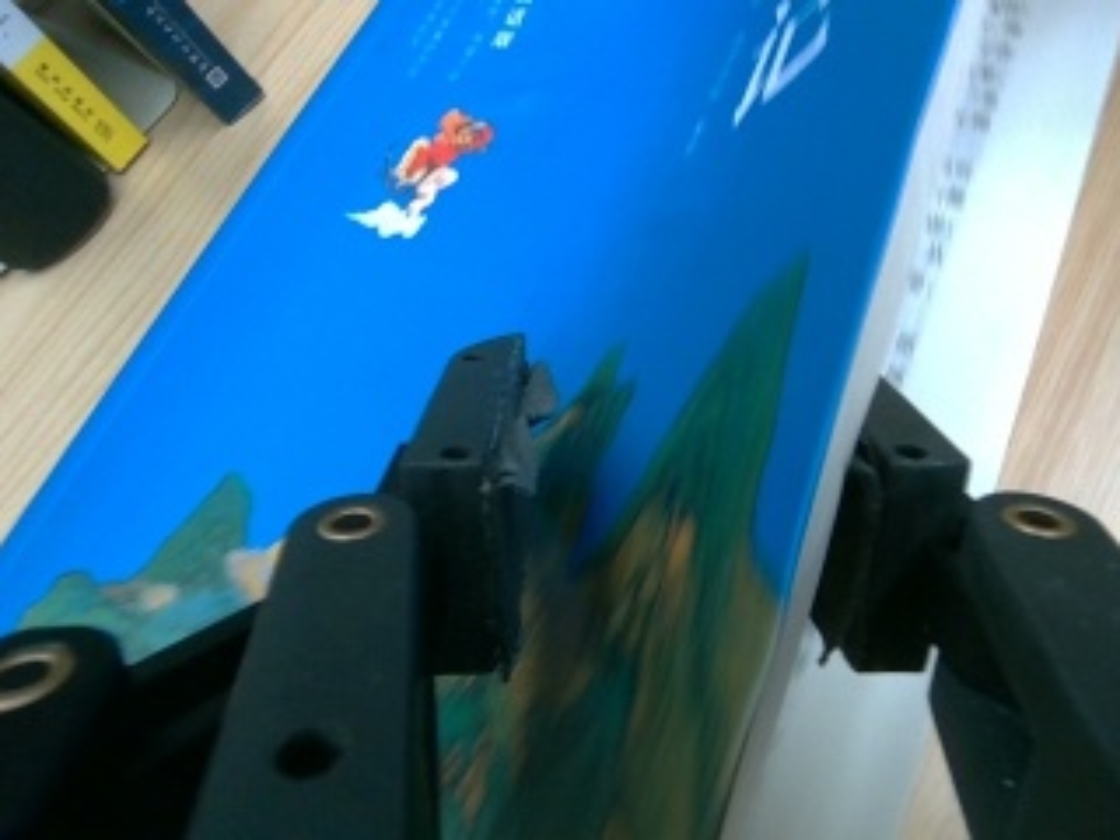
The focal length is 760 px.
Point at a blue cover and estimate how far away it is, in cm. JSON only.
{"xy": [593, 204], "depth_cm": 14.6}
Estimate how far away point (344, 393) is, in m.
0.141
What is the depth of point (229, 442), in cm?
14.1
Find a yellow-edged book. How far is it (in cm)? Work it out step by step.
Location: (5, 36)
Edges: (18, 90), (57, 50)
Span in the image = sqrt((57 - 18)**2 + (90 - 50)**2) = 56 px
True span ~ 1.5 cm
Distance = focal length * true span / span in the image = 760 * 1.5 / 56 = 20.4 cm
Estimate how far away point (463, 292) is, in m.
0.148
